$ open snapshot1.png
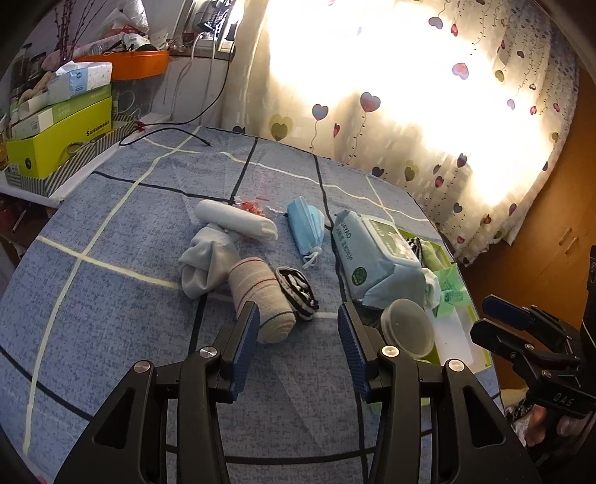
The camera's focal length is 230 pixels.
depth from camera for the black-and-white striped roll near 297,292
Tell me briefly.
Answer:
Roughly 22.1 centimeters.
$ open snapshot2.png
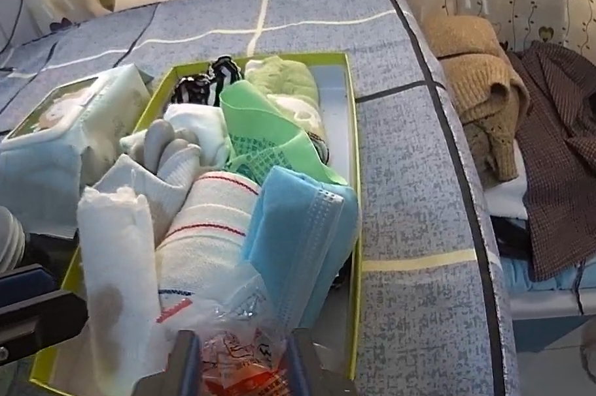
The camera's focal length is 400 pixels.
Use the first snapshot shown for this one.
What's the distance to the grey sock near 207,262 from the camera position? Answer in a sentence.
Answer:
The camera is 20.3 centimeters from the grey sock near 207,262.
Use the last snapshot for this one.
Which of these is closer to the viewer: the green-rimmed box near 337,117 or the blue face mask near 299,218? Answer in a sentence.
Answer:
The blue face mask is nearer.
